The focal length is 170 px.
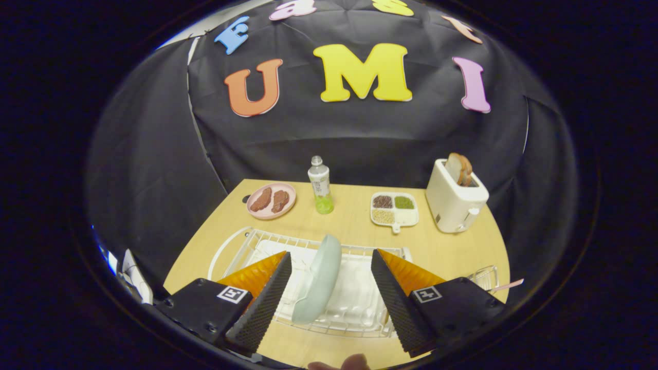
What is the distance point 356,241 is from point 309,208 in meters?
0.234

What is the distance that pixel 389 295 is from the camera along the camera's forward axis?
84 millimetres

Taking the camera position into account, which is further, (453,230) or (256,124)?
(256,124)

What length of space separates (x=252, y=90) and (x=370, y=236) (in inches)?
31.62

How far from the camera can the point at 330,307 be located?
272 mm

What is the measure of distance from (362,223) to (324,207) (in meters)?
0.140

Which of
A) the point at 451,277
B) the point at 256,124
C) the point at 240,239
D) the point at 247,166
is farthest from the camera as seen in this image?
the point at 247,166

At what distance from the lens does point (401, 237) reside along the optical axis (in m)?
0.448

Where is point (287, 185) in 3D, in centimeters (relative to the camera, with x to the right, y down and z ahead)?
(-19.7, -1.8, 68.2)

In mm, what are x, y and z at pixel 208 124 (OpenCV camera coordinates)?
(-673, -405, 628)

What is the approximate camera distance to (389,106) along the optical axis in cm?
52.1

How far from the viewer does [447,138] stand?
0.541 metres

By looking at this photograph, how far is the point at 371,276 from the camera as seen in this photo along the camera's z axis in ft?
1.110

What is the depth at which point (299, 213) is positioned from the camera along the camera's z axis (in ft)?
1.899

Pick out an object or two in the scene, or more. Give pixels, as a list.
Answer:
- white wire dish rack [245, 247]
- pinkish spoon [509, 285]

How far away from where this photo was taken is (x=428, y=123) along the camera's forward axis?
525 mm

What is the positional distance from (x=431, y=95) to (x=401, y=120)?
18.5 cm

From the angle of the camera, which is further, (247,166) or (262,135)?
(247,166)
